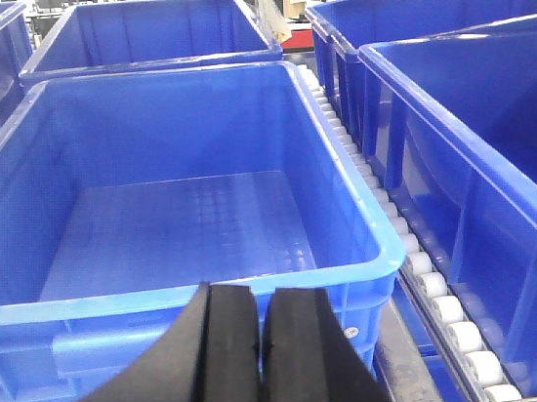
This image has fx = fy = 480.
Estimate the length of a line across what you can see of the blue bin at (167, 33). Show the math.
Physical size ~ 34.4 cm
Endpoints: (39, 48), (259, 23)
Apparent size = sqrt((259 - 39)**2 + (48 - 23)**2) = 221 px
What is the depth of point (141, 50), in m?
1.066
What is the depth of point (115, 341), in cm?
27.1
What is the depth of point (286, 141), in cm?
63.1
